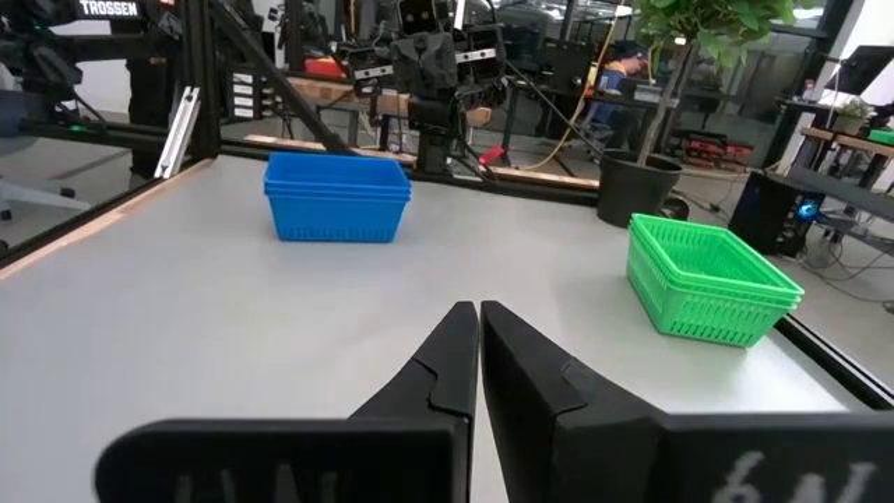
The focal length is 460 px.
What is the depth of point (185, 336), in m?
0.335
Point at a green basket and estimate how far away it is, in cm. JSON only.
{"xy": [715, 294], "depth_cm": 39.5}
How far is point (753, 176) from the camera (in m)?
3.294
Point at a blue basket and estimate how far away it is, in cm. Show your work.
Pixel: (340, 194)
Opposite edges: (268, 195), (406, 202)
Apparent size = √((406 − 268)² + (202 − 195)²) = 138 px
True size ≈ 14.2 cm
Depth = focal length × true size ÷ apparent size = 460 × 14.2 ÷ 138 = 47.3 cm
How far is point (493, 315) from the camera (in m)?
0.095
